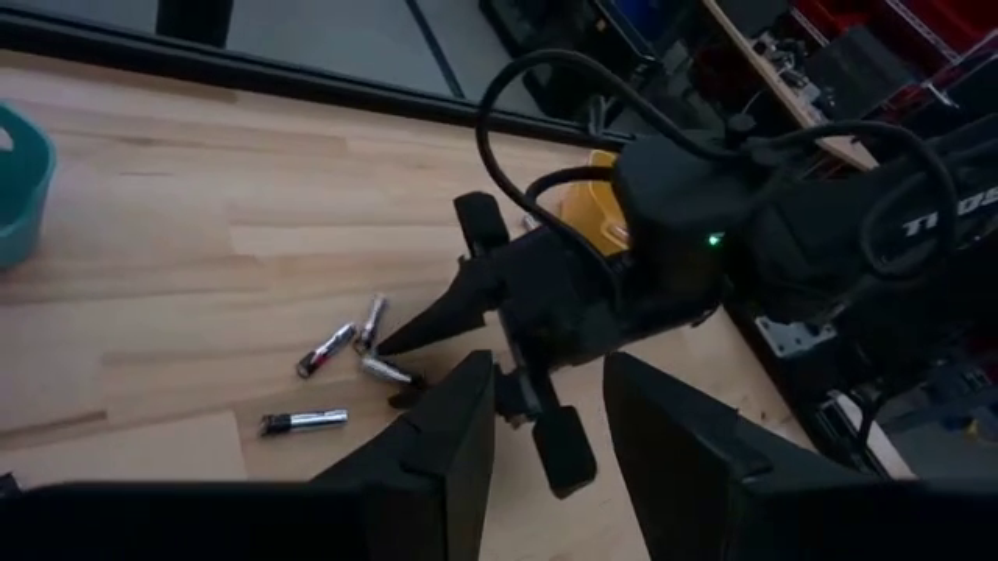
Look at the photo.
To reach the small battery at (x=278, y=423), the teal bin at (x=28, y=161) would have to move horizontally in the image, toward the right.
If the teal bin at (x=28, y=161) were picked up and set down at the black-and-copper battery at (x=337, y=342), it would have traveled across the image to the right.
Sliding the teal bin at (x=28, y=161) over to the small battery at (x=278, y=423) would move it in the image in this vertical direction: down.
